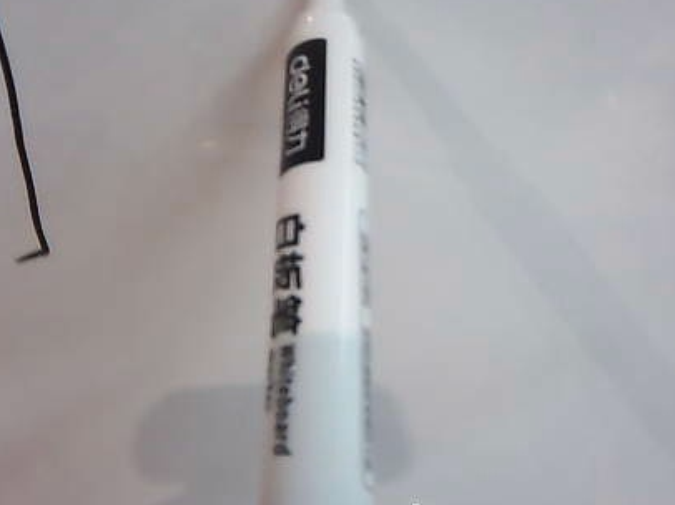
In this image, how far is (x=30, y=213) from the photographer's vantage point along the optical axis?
0.214 m

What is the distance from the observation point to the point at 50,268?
8.78 inches

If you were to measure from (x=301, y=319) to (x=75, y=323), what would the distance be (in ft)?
0.472

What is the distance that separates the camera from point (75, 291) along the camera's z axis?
0.225 metres

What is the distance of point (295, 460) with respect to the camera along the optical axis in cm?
9.7

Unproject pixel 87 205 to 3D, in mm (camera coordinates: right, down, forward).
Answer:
(-66, -13, 208)

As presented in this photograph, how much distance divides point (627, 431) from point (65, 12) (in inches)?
6.90

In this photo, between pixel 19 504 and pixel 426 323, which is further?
pixel 19 504

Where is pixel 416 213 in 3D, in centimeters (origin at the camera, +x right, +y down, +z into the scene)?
(1.9, -0.9, 18.2)

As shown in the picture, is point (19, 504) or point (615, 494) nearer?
point (615, 494)

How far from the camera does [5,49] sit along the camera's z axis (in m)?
0.190

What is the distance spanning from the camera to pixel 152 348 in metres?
0.230

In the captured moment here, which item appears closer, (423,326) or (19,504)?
(423,326)

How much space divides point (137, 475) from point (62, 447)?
0.027m

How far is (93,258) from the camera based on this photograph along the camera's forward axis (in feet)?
0.711

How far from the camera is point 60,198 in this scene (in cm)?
20.9

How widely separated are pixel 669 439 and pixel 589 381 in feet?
0.093
